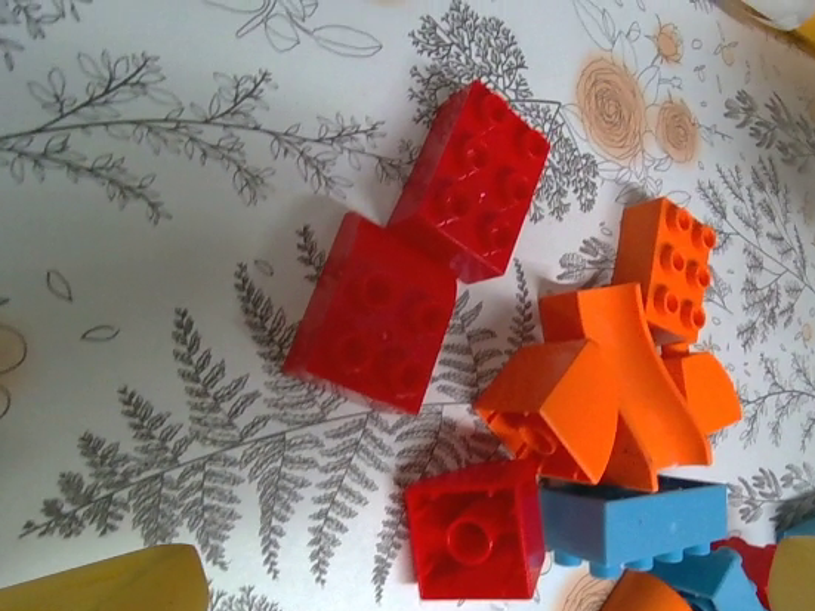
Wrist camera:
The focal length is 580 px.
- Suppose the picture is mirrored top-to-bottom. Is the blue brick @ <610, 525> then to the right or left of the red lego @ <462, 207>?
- Right.
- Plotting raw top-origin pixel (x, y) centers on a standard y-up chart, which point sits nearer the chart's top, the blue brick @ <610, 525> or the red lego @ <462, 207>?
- The blue brick.
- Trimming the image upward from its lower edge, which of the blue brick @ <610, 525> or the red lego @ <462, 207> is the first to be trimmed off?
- The blue brick.
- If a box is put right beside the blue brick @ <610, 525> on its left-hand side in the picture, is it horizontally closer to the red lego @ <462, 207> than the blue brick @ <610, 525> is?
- Yes.
